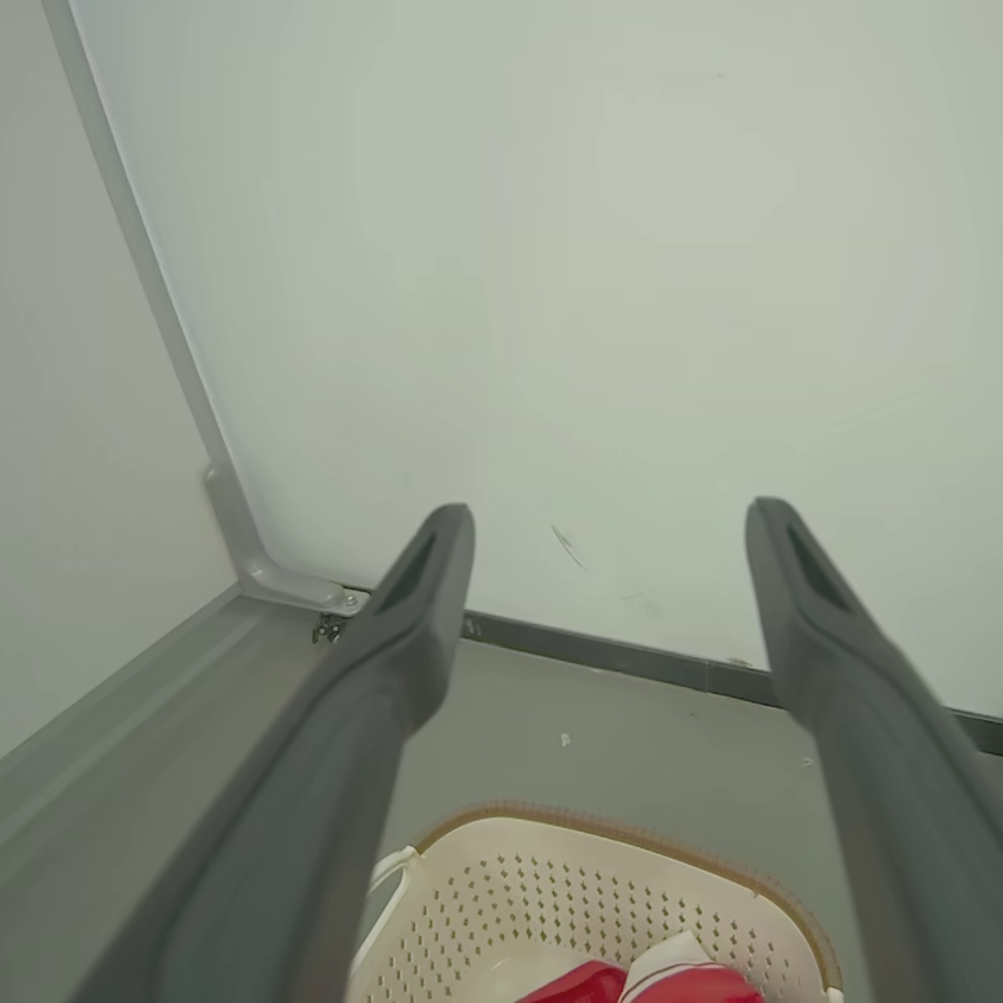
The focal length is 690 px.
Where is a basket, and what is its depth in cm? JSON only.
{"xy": [545, 889], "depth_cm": 51.6}
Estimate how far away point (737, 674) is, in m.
0.74
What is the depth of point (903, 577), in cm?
60.7
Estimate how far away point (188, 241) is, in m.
0.75
